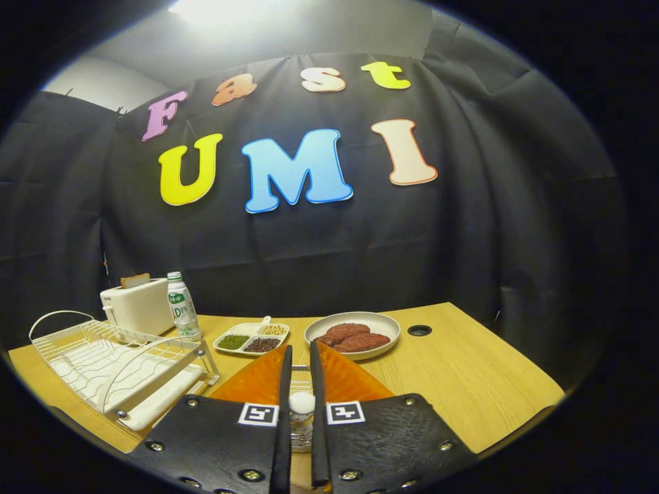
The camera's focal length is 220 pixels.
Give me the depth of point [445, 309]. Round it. roughly 55 cm
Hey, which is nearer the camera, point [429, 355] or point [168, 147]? point [429, 355]
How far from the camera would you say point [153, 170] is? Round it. roughly 66 cm
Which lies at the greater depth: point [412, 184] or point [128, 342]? point [412, 184]
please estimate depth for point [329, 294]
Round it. roughly 68 cm
